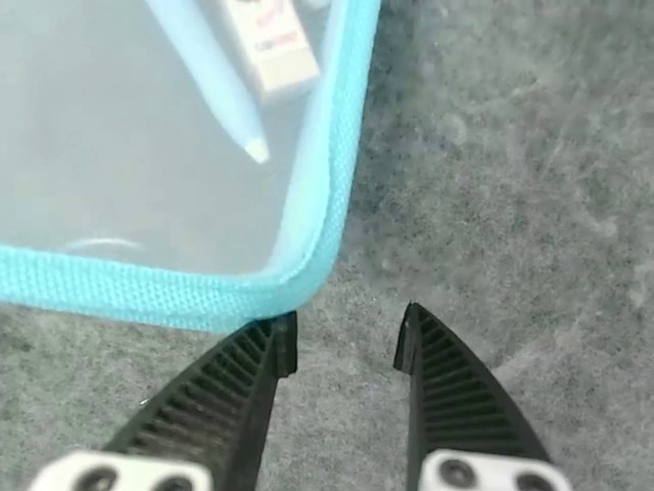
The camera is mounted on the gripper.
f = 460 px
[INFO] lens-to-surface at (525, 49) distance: 15.8 centimeters
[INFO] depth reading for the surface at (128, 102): 15.4 centimeters
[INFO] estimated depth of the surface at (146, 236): 16.3 centimeters
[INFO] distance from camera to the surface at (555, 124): 16.3 centimeters
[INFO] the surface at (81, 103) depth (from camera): 15.3 centimeters
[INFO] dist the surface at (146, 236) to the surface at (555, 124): 15.0 centimeters
